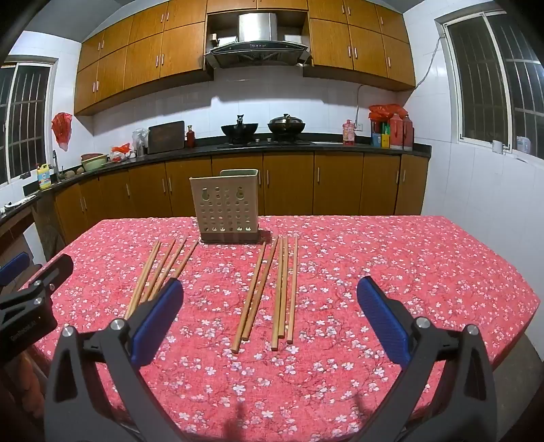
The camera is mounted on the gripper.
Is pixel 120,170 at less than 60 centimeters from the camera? no
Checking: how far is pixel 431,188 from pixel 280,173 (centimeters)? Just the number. 143.4
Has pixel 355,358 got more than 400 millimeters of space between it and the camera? no
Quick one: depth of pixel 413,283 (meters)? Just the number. 0.279
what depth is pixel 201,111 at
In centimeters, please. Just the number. 177.3
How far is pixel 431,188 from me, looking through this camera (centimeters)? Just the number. 151.6
